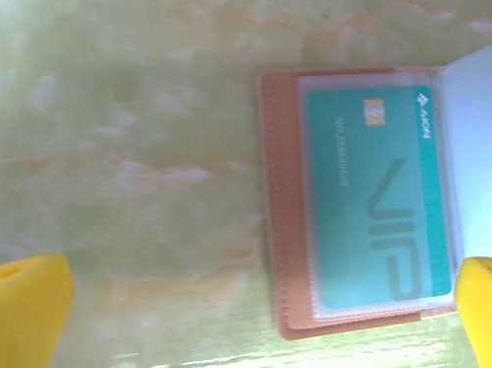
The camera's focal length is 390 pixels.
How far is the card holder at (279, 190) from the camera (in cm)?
16.4
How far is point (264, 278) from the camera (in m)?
0.153
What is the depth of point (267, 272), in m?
0.154
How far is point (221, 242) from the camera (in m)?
0.152
